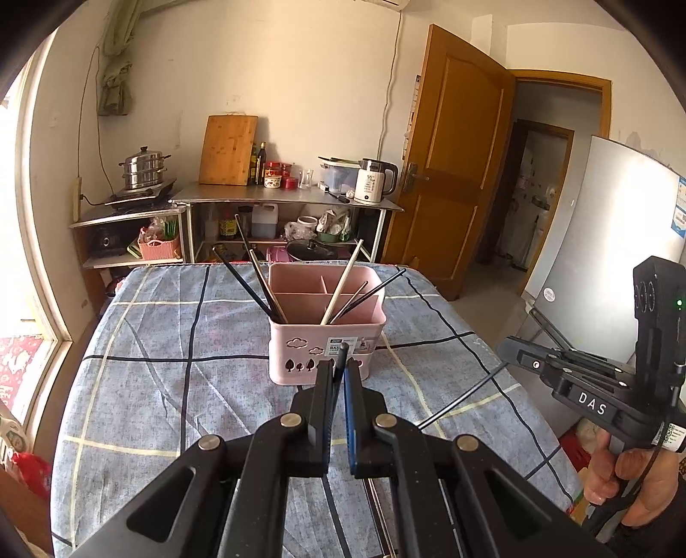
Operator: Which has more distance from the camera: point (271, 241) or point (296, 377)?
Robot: Point (271, 241)
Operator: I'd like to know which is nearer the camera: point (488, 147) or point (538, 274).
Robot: Point (488, 147)
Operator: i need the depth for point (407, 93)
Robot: 136 cm
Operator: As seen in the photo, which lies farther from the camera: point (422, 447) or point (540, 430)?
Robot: Point (540, 430)
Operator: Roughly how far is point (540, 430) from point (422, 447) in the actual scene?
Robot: 44 cm
